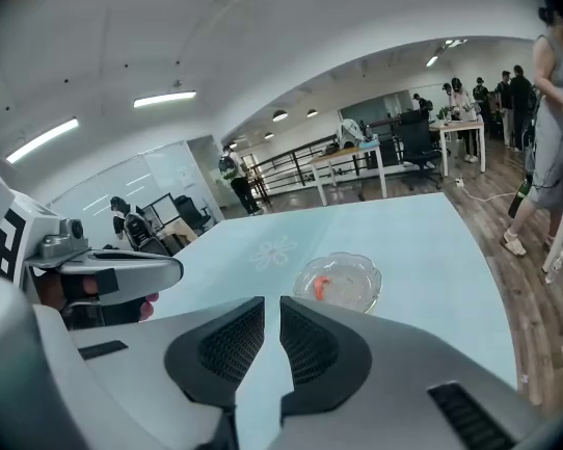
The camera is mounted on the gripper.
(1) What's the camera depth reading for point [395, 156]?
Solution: Roughly 2.85 metres from the viewpoint.
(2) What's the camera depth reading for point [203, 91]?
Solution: Roughly 2.98 metres from the viewpoint.
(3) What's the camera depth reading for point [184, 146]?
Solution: Roughly 3.16 metres from the viewpoint.
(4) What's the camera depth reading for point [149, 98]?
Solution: Roughly 1.56 metres from the viewpoint.
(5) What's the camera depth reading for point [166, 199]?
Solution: Roughly 2.20 metres from the viewpoint.
